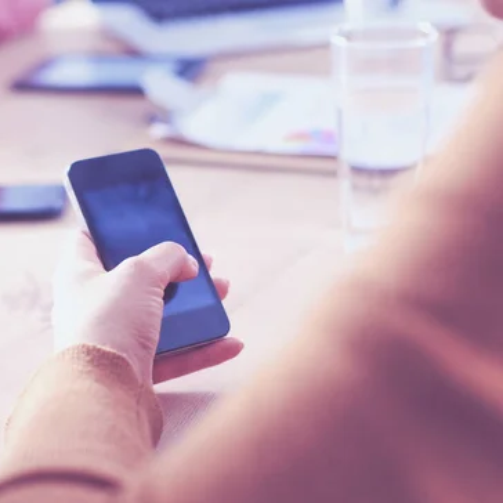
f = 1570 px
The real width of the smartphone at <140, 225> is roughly 5 cm.
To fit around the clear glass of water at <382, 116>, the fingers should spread 6 cm.
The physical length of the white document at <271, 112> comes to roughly 24 cm.
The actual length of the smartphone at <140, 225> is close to 12 cm.
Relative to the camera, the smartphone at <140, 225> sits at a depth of 86 cm.
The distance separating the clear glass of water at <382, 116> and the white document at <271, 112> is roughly 15 cm.
